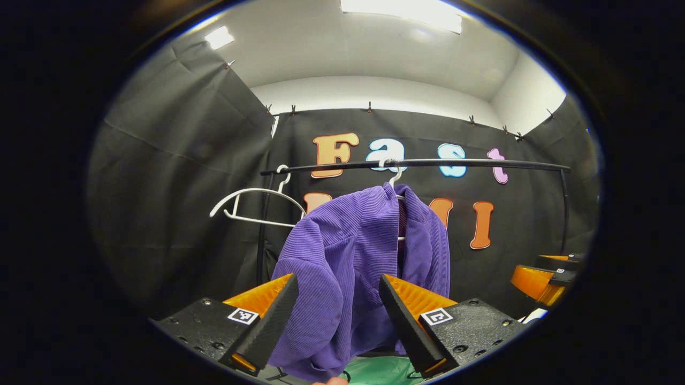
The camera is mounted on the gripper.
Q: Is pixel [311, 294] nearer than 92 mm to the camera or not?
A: nope
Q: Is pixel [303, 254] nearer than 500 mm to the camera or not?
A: yep
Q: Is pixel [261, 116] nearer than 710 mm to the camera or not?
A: nope
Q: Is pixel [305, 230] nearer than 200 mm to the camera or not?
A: nope
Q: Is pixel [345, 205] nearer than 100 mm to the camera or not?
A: nope
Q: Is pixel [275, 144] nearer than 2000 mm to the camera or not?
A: yep
